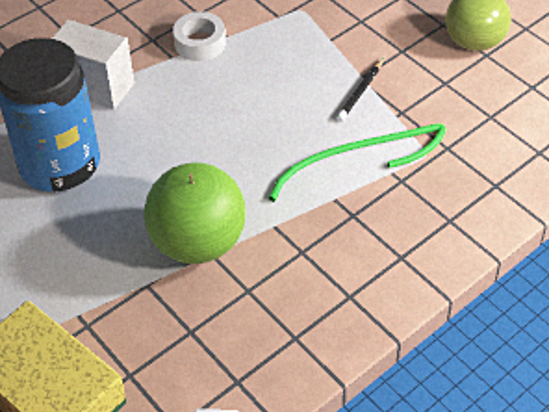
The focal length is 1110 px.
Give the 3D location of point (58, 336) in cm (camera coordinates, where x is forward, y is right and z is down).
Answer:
(83.1, -16.0, 9.6)

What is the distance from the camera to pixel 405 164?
97.6 centimetres

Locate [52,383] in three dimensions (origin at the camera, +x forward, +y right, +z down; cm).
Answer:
(80.8, -15.8, 12.6)

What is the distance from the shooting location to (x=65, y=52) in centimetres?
89.5

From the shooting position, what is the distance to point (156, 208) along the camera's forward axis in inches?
34.29

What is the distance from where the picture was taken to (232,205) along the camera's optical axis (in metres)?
0.875

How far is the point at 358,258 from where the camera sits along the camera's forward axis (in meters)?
0.917

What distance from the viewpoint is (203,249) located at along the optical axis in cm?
87.2

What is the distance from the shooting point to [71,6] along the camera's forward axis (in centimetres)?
111.6

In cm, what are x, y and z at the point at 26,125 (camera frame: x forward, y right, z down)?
(89.2, -19.9, -6.5)

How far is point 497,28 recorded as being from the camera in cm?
102.9

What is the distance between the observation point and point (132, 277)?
90.8cm
